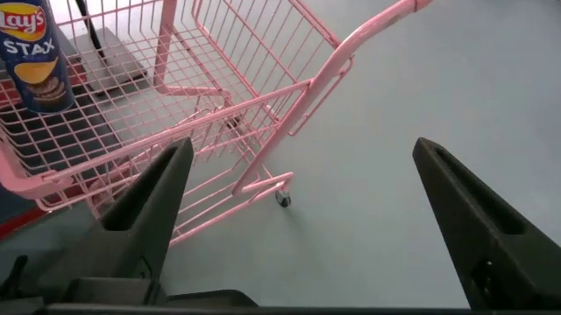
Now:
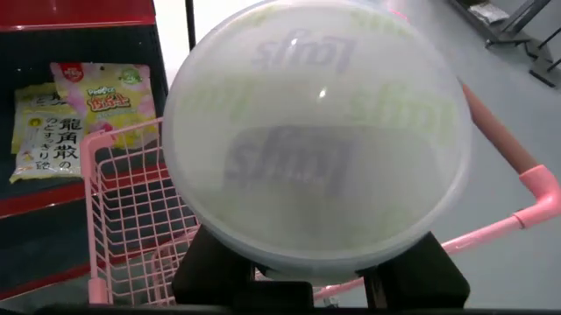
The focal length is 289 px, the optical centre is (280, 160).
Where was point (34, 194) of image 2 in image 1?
out of view
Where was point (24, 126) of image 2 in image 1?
out of view
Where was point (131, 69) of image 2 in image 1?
out of view
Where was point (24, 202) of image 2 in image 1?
out of view
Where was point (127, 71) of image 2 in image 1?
out of view
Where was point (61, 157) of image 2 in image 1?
out of view
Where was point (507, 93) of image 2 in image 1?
out of view
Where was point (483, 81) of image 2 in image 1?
out of view
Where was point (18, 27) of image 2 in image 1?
out of view
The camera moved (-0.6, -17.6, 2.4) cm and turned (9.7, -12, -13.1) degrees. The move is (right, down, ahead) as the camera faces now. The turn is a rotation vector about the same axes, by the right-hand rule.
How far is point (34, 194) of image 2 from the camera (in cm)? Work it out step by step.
Same point in image 1: out of view, so can't triangulate
Depth ~ 60.0 cm
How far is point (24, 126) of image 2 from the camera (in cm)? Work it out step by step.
Same point in image 1: out of view, so can't triangulate
Depth ~ 63.8 cm
